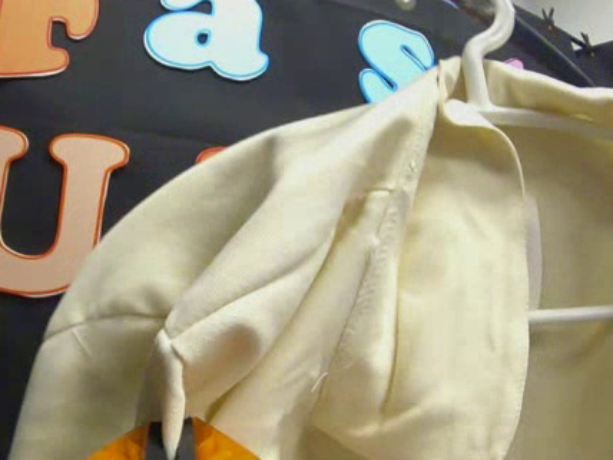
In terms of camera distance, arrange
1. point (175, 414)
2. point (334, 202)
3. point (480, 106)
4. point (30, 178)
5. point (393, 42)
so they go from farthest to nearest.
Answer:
point (393, 42) > point (30, 178) > point (480, 106) > point (334, 202) > point (175, 414)

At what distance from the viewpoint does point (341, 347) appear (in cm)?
16.3

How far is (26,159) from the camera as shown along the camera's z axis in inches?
25.17

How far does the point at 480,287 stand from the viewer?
18.8cm

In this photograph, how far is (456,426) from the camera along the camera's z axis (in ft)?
0.55

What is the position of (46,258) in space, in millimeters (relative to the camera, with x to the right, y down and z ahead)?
(-413, 57, 648)

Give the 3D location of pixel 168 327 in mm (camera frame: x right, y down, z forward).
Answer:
(-38, 32, 125)

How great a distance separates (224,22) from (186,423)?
2.798ft

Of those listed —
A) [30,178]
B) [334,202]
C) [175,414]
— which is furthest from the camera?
[30,178]

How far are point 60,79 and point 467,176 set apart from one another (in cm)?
72.6

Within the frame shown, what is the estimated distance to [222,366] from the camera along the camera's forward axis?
0.13 m

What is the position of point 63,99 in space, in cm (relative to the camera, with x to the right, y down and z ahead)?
(-39.9, -25.5, 66.5)

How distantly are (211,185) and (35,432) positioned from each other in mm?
122

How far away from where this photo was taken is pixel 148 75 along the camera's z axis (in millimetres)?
725

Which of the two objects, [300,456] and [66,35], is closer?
[300,456]

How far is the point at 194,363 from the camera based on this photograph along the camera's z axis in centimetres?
12.3

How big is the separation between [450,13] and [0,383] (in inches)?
54.35

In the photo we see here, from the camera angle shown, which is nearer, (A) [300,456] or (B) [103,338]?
(B) [103,338]

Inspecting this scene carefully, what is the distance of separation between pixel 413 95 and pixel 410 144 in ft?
0.08

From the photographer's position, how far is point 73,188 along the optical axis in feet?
2.16

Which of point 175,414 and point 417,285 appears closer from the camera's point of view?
point 175,414

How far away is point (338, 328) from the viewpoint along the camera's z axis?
0.16 m

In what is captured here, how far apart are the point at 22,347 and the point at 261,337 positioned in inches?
28.09
